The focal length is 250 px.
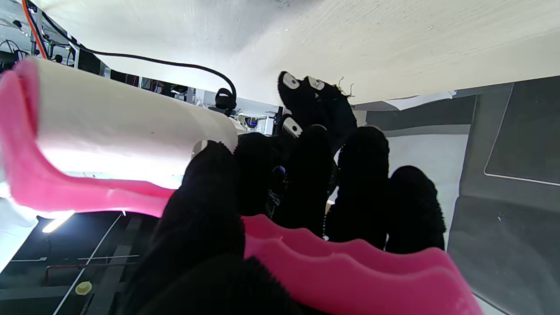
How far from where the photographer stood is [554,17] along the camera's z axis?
0.23 meters

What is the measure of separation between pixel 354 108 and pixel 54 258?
15.553 ft

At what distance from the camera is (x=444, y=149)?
0.57m

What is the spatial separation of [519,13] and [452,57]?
111mm

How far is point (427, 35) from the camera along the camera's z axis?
0.29m

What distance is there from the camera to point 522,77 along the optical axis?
1.186 feet

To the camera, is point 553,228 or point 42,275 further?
point 42,275

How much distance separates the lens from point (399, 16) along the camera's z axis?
0.868 feet

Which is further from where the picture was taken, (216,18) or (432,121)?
(432,121)

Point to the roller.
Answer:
[120, 124]

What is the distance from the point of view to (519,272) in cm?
38.5

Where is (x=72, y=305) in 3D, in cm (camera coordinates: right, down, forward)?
(-263.5, 187.5, 303.3)

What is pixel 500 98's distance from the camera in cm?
48.0

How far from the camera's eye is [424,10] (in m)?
0.25

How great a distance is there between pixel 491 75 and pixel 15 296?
4723mm

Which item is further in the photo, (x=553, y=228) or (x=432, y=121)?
(x=432, y=121)

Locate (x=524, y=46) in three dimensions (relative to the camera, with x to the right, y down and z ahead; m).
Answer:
(0.276, -0.125, 0.280)

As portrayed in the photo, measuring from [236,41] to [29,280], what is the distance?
4.59 metres
